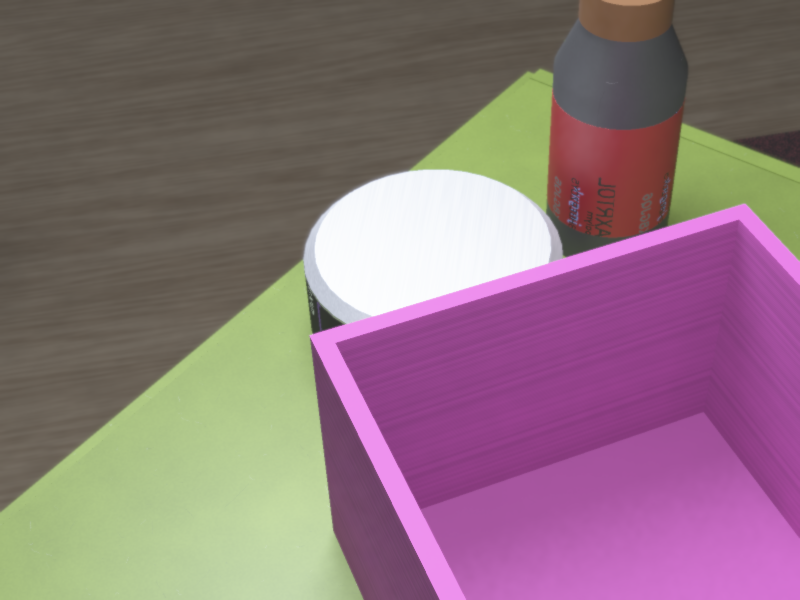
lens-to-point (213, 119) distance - 2432 millimetres.
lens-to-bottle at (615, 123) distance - 425 millimetres.
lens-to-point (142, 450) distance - 416 millimetres.
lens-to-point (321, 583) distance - 378 millimetres.
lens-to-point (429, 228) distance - 435 millimetres.
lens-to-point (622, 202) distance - 447 millimetres.
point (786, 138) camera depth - 1946 millimetres.
